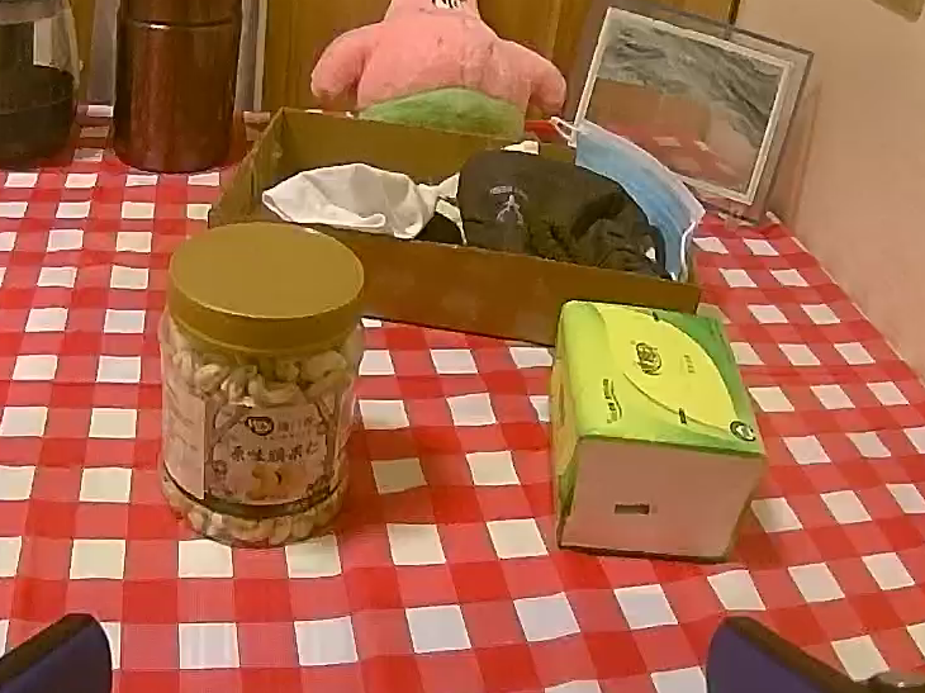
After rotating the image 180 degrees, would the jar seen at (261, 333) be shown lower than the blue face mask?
no
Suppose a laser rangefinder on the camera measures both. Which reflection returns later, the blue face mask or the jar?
the blue face mask
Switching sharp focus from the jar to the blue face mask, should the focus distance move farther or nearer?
farther
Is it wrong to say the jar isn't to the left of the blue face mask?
yes
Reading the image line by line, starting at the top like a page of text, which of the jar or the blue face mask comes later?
the jar
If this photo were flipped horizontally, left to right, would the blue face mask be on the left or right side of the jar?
left
